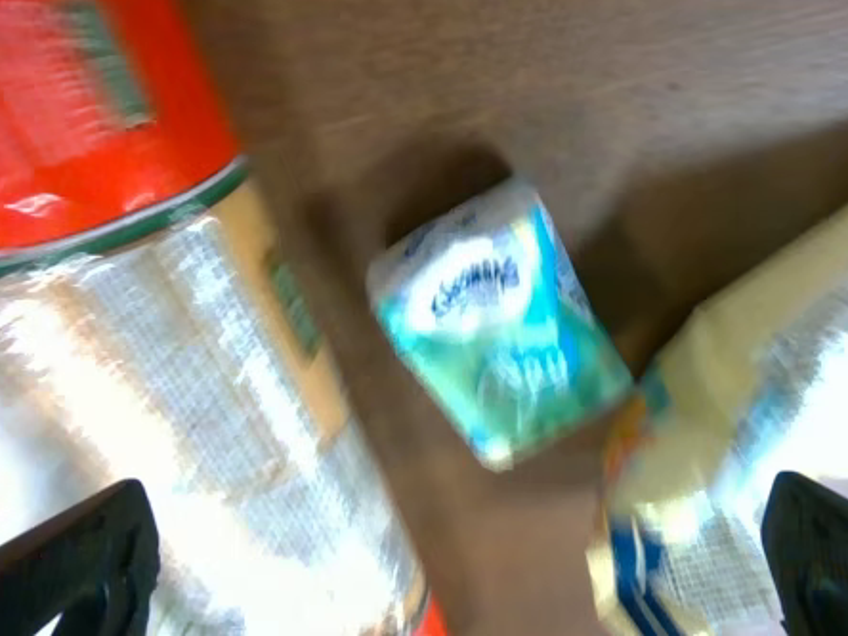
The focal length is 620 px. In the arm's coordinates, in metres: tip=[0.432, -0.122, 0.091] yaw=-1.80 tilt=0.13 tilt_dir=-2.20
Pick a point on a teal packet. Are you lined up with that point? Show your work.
Teal packet: pixel (476, 295)
Going straight down, the gripper lands at: (425, 279)
Gap right in the picture: about 0.014 m
Gap up in the picture: about -0.005 m
Picture right, in the arm's axes = (cos(yaw), sin(yaw)) = (cos(-1.80), sin(-1.80)) = (-0.227, -0.974)
Picture up, in the arm's axes = (-sin(yaw), cos(yaw)) = (0.974, -0.227)
Move = gap right * picture right + gap up * picture up = 0.014 * (-0.227, -0.974) + (-0.005) * (0.974, -0.227) = (-0.008, -0.013) m
Goal = tip + move = (0.432, -0.122) + (-0.008, -0.013) = (0.424, -0.135) m
Length of the move = sqrt((-0.008)^2 + (-0.013)^2) = 0.015 m
Lined up (within 0.02 m)? 0.015 < 0.02, so yes
